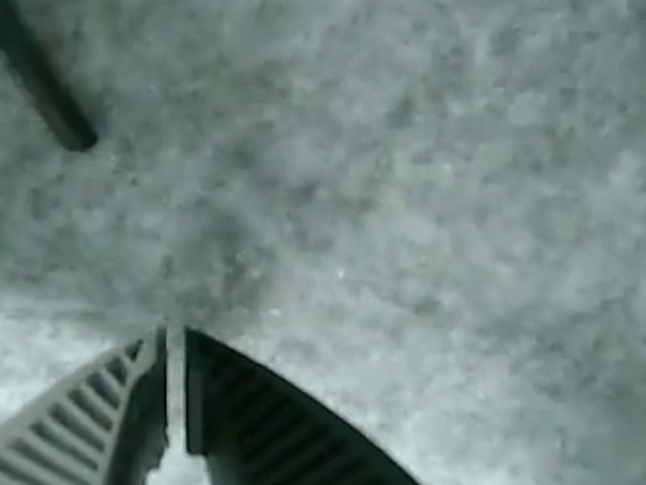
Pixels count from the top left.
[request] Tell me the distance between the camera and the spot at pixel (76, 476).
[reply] 90 millimeters
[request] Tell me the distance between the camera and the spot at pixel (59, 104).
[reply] 106 millimeters
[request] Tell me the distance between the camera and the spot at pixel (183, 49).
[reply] 107 millimeters
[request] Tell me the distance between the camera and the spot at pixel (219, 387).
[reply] 110 millimeters
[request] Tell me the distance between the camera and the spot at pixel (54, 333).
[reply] 123 millimeters
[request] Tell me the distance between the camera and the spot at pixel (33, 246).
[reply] 116 millimeters
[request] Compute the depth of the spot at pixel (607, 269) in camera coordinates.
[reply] 130 millimeters
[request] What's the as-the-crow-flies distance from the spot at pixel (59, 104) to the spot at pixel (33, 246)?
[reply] 23 millimeters
